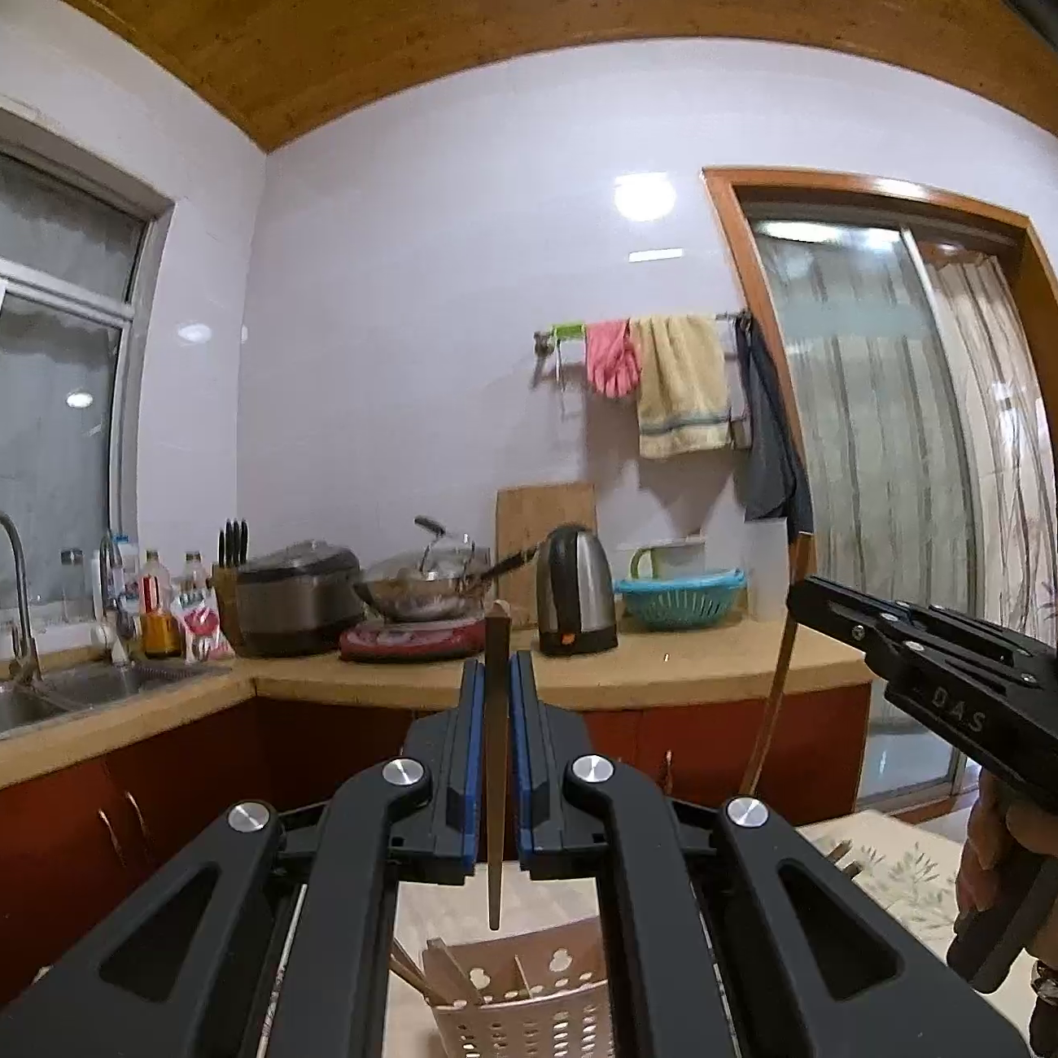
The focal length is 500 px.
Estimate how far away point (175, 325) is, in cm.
128.3
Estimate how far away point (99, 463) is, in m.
1.180
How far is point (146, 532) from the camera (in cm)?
118.9
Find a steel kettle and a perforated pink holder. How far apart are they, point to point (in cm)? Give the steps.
Steel kettle: pixel (574, 585), depth ≈ 85.1 cm
Perforated pink holder: pixel (561, 956), depth ≈ 25.8 cm
Difference in the image plane ≈ 23.8 cm
Depth difference = 85.1 − 25.8 = 59.3 cm
Straight-line distance = √(difference in the image plane² + depth difference²) = √(23.8² + 59.3²) = 63.9 cm
